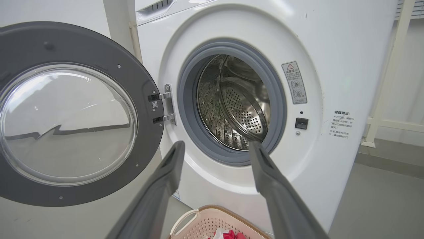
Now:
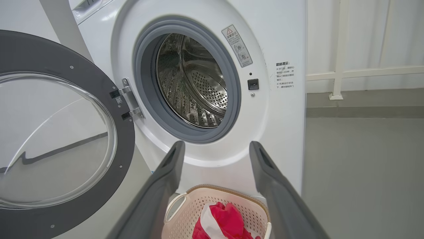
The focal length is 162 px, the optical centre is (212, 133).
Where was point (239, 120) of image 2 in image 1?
[275, 153]
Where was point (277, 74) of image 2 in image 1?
[333, 121]
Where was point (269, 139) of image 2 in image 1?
[305, 181]
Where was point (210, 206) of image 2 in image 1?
[224, 234]
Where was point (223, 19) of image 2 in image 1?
[287, 54]
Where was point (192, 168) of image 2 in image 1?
[210, 186]
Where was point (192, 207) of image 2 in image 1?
[200, 226]
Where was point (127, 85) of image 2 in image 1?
[168, 91]
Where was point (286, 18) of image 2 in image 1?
[358, 69]
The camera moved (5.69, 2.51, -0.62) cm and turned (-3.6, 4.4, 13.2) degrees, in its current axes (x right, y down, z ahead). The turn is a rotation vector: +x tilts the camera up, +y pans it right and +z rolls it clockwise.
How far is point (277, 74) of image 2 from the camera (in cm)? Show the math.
Match in image 1: (333, 121)
Lens distortion: small
With the camera's turn undone = (333, 121) rotated by (3.6, -4.4, -13.2) degrees = (309, 87)
Disparity in x = 309 - 277 = 32 px
Pixels from centre = 309 - 212 = 97 px
Depth = (focal length * move right - pixels from centre * move ahead) / disparity = (162 * 5.69 - 97 * (-0.62)) / 32 = (921.78 - (-60.14)) / 32 = 981.92 / 32 = 30.7 cm
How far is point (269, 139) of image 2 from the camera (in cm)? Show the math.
Match in image 1: (305, 181)
Lens distortion: small
With the camera's turn undone = (305, 181) rotated by (3.6, -4.4, -13.2) degrees = (295, 149)
Disparity in x = 295 - 269 = 26 px
Pixels from centre = 295 - 212 = 83 px
Depth = (focal length * move right - pixels from centre * move ahead) / disparity = (162 * 5.69 - 83 * (-0.62)) / 26 = (921.78 - (-51.46)) / 26 = 973.24 / 26 = 37.4 cm
